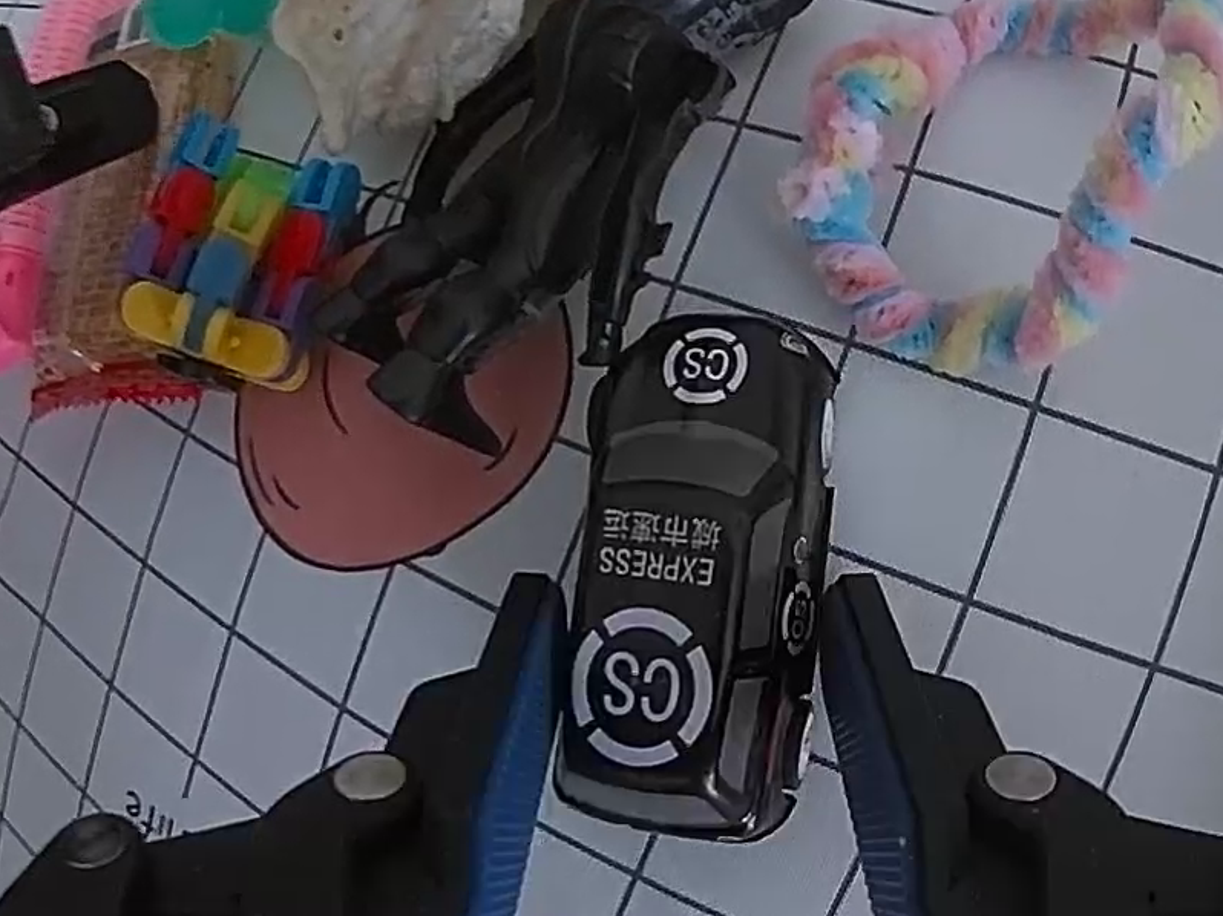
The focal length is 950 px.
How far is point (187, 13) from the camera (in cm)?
16.6
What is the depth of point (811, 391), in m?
0.126
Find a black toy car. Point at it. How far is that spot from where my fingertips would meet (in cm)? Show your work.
Where the fingertips would meet: at (690, 614), depth ≈ 12.9 cm
Black toy car: at (711, 425), depth ≈ 12.1 cm
Ahead = object depth - fingertip depth = 12.1 - 12.9 = -0.8 cm
Right of the fingertips ≈ 0.3 cm
Down from the fingertips ≈ -2.7 cm
Straight-line distance = sqrt(ahead^2 + right^2 + down^2) = sqrt((-0.8)^2 + 0.3^2 + (-2.7)^2) = 2.8 cm
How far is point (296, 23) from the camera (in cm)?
15.1
